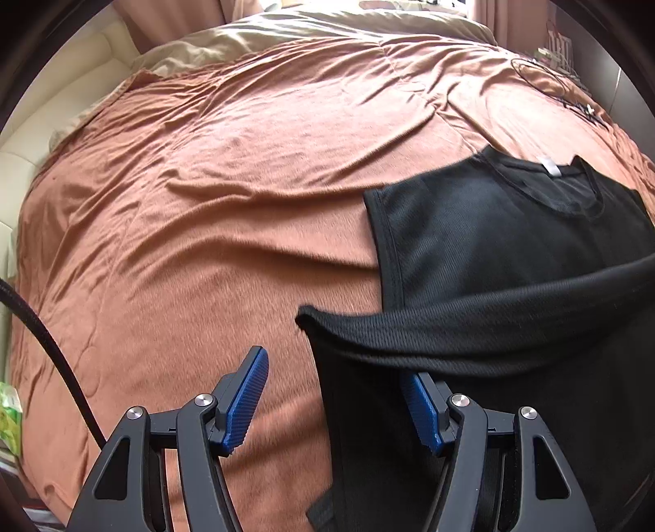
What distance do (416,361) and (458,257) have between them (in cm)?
6.1

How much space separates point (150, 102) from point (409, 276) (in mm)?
651

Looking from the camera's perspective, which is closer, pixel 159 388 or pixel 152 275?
pixel 159 388

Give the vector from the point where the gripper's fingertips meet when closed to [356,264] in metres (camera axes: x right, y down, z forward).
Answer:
(0.015, -0.044, 0.001)

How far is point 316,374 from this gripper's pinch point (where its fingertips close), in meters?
0.022

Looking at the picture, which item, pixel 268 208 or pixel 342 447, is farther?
pixel 268 208

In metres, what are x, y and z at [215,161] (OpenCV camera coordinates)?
(-0.118, -0.128, 0.223)

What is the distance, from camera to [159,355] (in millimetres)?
126

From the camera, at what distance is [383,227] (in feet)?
0.442

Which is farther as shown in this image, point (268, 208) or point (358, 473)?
point (268, 208)

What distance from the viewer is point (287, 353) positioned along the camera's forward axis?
0.117 m

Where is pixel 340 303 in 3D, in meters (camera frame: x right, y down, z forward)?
(0.006, 0.010, 0.125)

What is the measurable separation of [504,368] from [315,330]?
88 mm

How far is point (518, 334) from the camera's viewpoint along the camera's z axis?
0.286ft

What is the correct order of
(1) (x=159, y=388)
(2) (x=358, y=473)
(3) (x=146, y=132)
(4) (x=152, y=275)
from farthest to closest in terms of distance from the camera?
(3) (x=146, y=132), (4) (x=152, y=275), (1) (x=159, y=388), (2) (x=358, y=473)

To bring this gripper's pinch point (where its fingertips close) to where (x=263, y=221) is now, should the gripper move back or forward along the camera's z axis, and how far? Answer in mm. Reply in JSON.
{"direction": "forward", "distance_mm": 31}

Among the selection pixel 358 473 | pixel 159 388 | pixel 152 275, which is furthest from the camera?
pixel 152 275

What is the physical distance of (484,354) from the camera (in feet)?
0.292

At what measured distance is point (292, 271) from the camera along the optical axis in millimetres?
138

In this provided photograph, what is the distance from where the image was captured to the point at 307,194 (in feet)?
0.530

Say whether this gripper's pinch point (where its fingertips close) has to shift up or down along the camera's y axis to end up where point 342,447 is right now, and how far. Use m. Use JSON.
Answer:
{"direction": "down", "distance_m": 0.035}

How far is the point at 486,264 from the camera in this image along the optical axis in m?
0.113

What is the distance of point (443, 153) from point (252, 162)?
0.170 metres

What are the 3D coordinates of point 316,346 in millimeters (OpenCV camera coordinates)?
(-5, 29, 112)

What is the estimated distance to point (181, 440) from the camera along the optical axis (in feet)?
0.172

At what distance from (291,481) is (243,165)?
0.791 ft

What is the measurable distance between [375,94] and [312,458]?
36.9 cm
